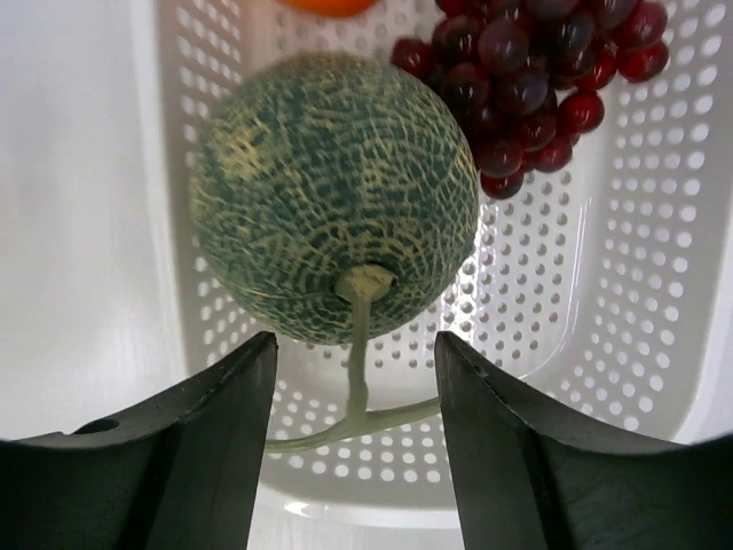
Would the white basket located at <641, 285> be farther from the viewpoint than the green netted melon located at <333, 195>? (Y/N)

Y

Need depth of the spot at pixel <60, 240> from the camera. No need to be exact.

Looks like 27 cm.

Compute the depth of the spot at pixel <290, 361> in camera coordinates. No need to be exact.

Maybe 28 cm.

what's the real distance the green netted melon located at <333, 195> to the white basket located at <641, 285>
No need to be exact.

Just about 18 cm.

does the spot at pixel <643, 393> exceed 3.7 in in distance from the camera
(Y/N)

Y

